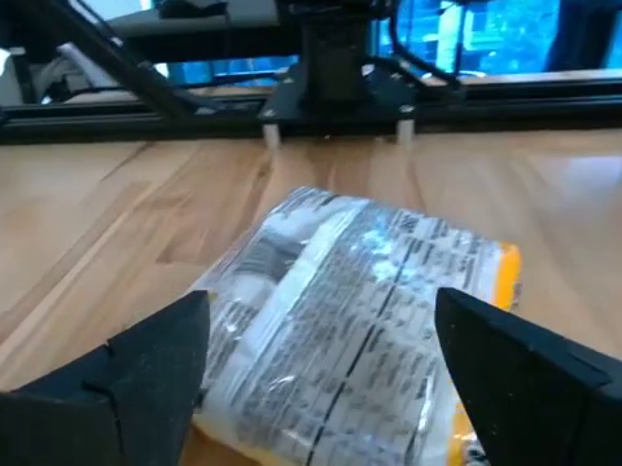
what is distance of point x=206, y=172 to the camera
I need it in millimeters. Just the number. 312
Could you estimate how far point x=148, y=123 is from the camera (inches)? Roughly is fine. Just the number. 15
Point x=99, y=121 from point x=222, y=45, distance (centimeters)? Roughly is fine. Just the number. 32
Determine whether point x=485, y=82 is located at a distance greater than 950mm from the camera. no
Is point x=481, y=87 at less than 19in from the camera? yes
